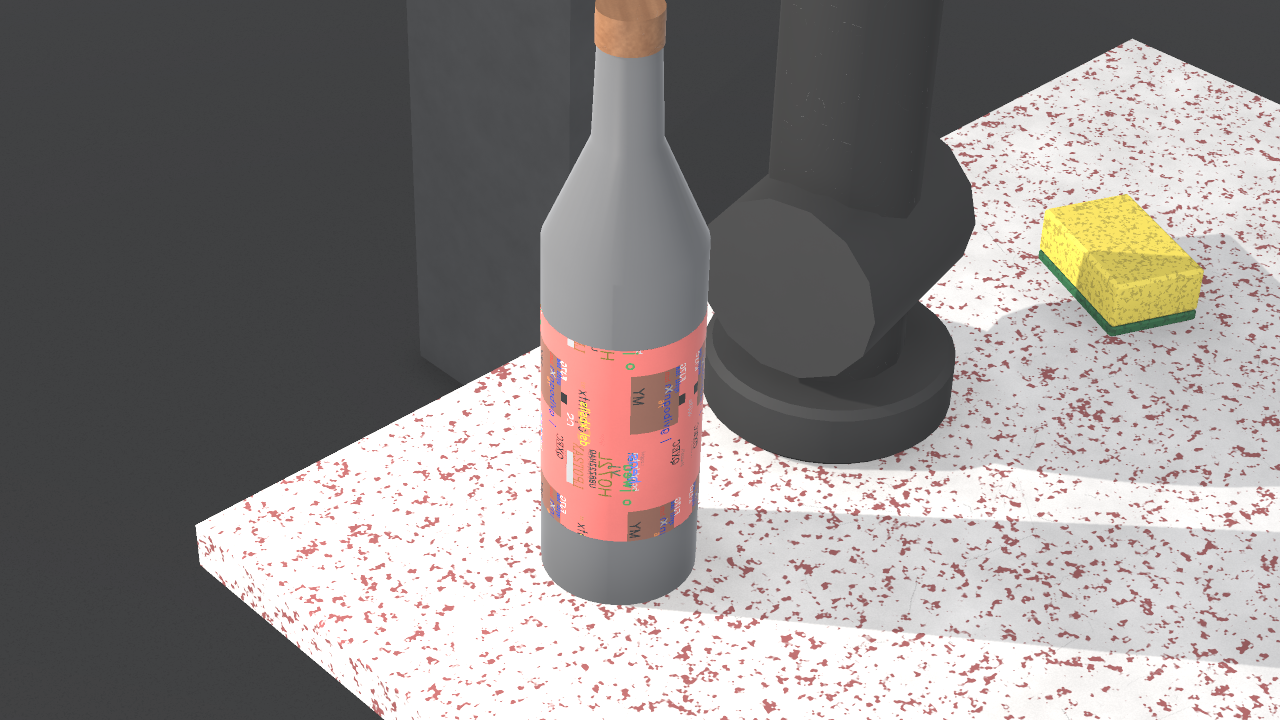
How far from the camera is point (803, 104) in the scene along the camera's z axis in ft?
3.74

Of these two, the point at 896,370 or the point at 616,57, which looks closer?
the point at 616,57

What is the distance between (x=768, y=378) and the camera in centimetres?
122.7

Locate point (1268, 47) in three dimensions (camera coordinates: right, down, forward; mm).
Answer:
(935, -465, 3527)

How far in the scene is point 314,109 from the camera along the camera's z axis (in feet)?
10.88

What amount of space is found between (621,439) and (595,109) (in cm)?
15.7

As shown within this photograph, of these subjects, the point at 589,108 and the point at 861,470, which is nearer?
the point at 861,470

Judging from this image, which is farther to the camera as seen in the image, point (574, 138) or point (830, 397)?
point (574, 138)

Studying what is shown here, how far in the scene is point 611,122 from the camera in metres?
1.01

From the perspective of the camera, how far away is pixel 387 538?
1172mm

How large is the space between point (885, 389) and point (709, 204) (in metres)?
1.93

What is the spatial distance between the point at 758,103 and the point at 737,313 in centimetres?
217.8

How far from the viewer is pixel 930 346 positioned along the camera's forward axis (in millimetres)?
1254

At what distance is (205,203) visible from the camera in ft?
10.21

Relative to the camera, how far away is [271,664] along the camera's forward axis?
241.1 centimetres

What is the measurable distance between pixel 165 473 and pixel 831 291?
1624 millimetres

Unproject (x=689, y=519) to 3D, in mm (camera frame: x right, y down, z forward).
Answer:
(24, 76, 1130)

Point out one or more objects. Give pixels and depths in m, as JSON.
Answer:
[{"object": "sponge", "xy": [1120, 265], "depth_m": 1.322}]
